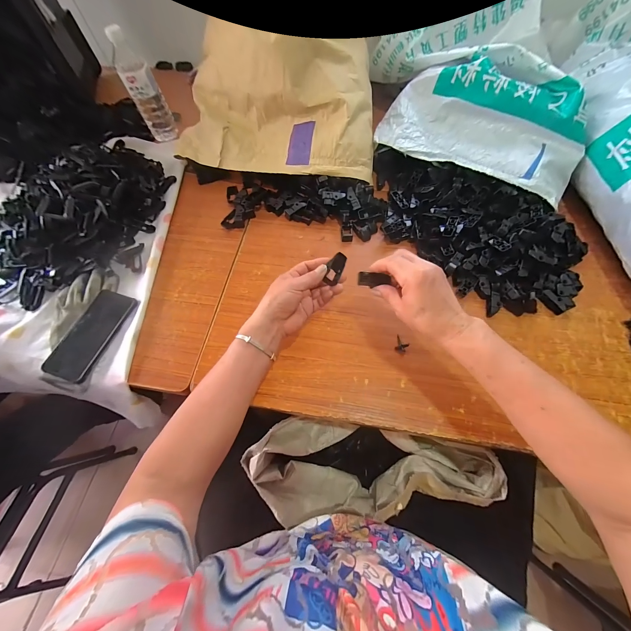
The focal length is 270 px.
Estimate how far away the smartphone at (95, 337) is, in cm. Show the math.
Edges: (119, 294), (58, 379)
True span across the line of sight ≈ 18.0 cm
Span in pixels = √((119 − 58)² + (379 − 294)²) = 105 px
Distance from the camera = focal length × true span / span in pixels = 270 × 18.0 / 105 = 46.3 cm
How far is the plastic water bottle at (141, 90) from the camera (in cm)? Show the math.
Edges: (108, 25), (172, 140)
True span across the line of sight ≈ 30.3 cm
Span in pixels = √((172 − 108)² + (140 − 25)²) = 132 px
Distance from the camera = focal length × true span / span in pixels = 270 × 30.3 / 132 = 62.0 cm
